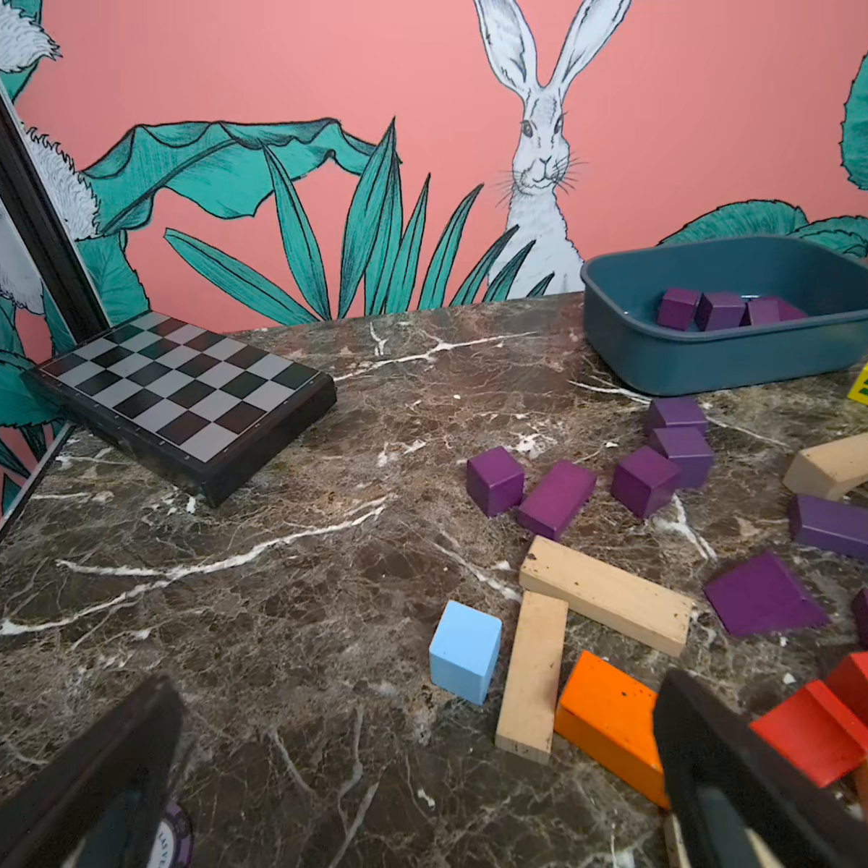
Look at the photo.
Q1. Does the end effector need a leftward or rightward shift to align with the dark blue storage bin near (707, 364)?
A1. Right.

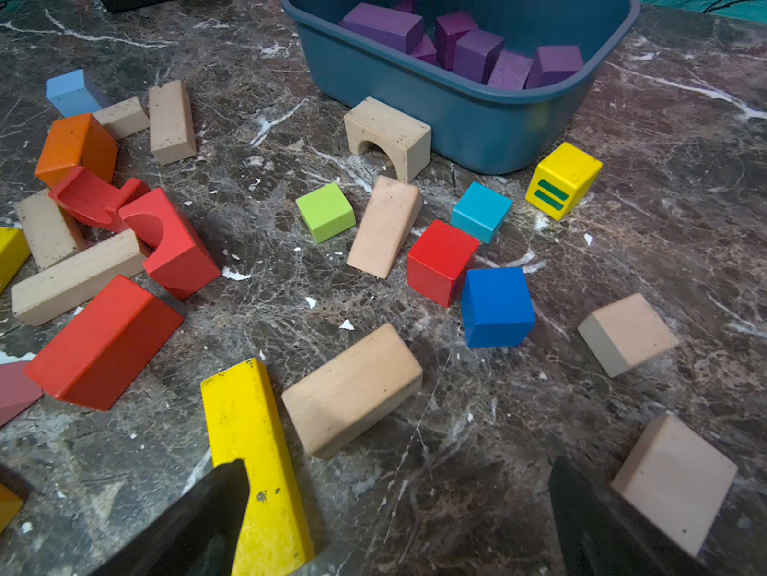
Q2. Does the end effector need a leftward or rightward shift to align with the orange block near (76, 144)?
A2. Left.

